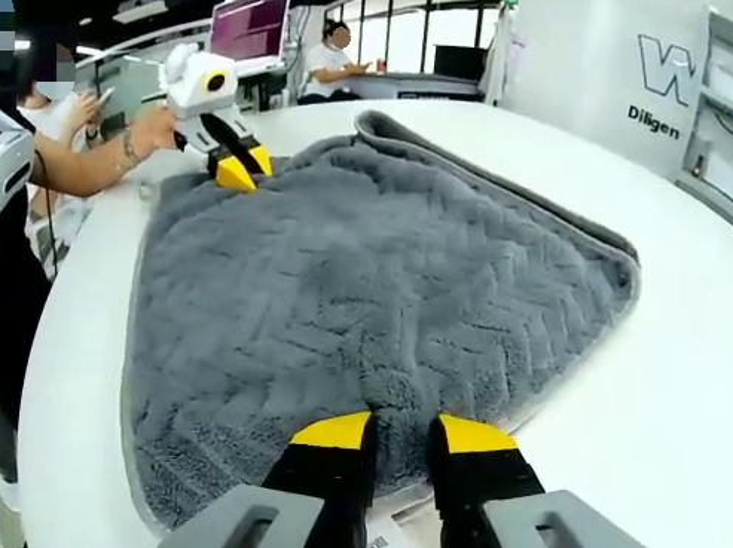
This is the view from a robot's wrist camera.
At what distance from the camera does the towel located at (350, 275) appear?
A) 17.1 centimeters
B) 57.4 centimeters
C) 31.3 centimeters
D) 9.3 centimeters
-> A
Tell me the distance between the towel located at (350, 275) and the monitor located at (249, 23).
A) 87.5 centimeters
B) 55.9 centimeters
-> A
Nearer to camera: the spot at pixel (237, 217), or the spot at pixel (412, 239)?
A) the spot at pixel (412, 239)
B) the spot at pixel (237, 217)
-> A
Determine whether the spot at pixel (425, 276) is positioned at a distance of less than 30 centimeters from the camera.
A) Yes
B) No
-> A
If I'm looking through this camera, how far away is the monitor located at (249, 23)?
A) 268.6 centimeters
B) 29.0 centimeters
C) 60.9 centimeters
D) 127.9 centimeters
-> C
